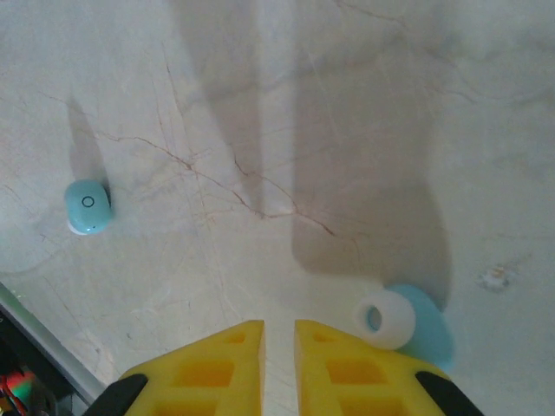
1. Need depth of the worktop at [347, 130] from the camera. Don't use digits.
Eighty millimetres.
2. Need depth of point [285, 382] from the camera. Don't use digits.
One hundred thirteen millimetres.
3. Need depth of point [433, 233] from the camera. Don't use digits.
Seventy-six millimetres.
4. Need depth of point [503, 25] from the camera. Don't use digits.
Sixty-one millimetres.
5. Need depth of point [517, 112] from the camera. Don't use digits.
Sixty-three millimetres.
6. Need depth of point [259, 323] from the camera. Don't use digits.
Eighty-seven millimetres.
